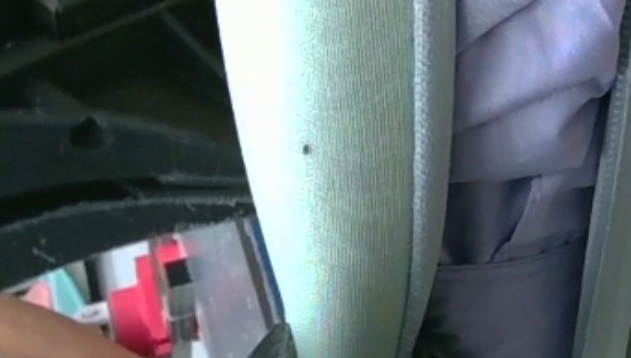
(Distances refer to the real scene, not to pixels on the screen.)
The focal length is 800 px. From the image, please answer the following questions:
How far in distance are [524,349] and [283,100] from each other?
0.06 metres

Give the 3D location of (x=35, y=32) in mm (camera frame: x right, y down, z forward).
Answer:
(-69, -37, 202)

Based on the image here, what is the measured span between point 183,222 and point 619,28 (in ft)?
0.44

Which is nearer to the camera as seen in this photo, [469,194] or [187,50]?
[469,194]

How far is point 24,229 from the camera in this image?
0.20 m

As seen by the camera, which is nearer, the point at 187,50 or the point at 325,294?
the point at 325,294

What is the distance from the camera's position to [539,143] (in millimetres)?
104

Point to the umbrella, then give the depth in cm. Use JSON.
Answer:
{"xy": [535, 30], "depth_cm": 9.7}

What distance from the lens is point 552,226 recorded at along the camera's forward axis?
11.5 cm

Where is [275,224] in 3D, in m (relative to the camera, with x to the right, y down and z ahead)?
(-0.005, 0.006, 0.106)

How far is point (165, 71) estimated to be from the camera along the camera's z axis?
0.694 ft

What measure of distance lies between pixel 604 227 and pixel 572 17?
0.03m

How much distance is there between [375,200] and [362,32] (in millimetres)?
21

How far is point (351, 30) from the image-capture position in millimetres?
91

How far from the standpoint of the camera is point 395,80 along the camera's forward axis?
0.305 ft

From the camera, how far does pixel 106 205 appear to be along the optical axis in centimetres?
19.9

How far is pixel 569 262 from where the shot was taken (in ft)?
0.39
